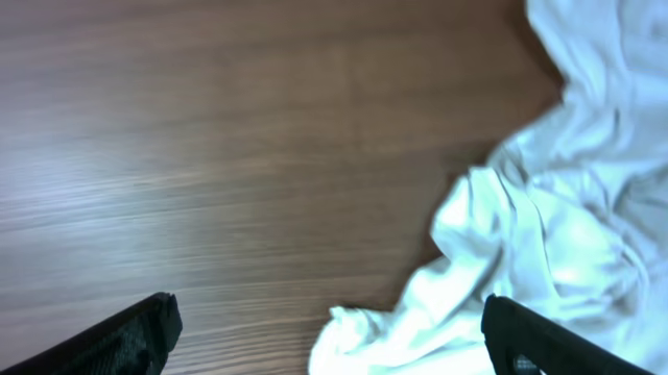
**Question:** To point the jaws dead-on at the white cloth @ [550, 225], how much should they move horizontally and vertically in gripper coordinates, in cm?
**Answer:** 16.6 right, 6.2 down

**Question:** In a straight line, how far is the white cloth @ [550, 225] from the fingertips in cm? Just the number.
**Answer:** 23.2

